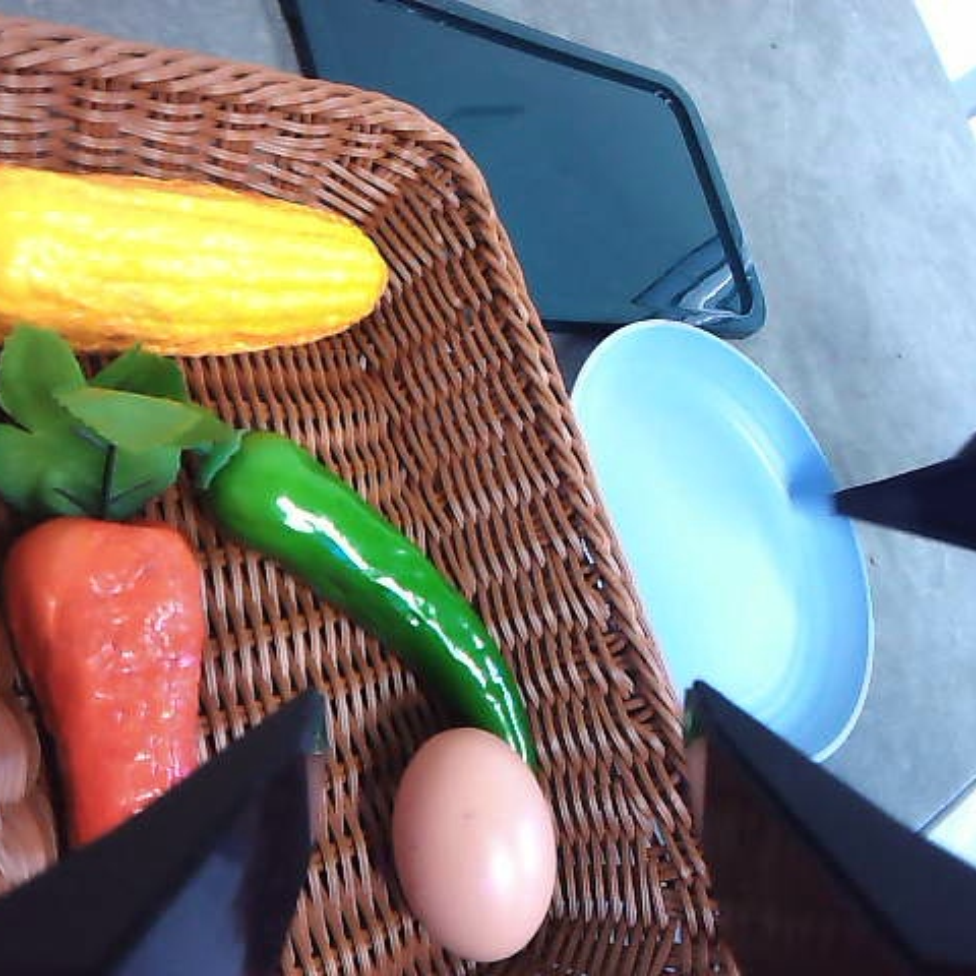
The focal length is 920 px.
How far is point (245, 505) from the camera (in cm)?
24.6
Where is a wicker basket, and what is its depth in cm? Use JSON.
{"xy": [452, 389], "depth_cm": 31.2}
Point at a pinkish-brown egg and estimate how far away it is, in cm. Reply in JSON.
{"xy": [474, 842], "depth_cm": 23.8}
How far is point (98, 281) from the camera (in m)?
0.220
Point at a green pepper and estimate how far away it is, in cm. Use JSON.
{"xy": [371, 578], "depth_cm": 25.9}
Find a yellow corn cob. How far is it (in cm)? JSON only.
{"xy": [149, 257], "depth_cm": 22.9}
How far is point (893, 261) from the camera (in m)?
0.698
